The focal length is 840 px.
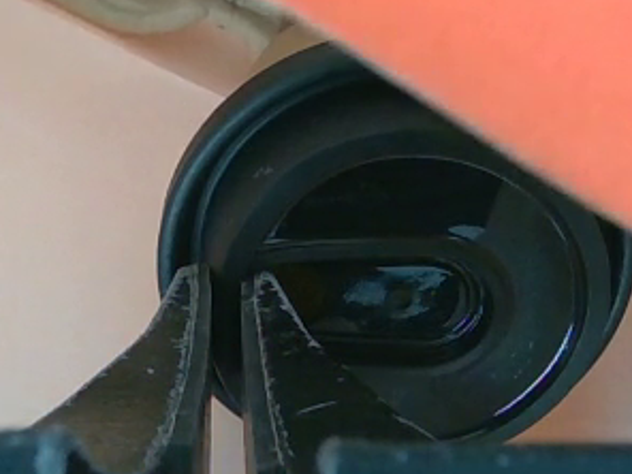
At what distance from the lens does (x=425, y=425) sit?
0.549ft

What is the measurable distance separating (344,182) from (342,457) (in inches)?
4.67

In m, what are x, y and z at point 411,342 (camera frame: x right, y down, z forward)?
(0.018, 0.020, 0.166)

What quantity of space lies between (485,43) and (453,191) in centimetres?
2.8

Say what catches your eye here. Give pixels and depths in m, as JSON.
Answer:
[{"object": "takeout coffee", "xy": [398, 285], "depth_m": 0.161}]

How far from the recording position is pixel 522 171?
147 mm

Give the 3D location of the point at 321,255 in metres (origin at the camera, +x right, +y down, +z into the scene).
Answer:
(0.001, 0.003, 0.152)

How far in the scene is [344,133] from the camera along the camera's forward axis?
14.2 cm

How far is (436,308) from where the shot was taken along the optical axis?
164mm

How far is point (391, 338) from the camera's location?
0.17 metres

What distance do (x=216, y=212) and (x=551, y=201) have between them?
0.06m

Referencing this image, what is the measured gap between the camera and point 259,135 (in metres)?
0.15

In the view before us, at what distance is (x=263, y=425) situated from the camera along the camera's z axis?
7.9 cm

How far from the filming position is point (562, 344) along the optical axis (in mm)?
164
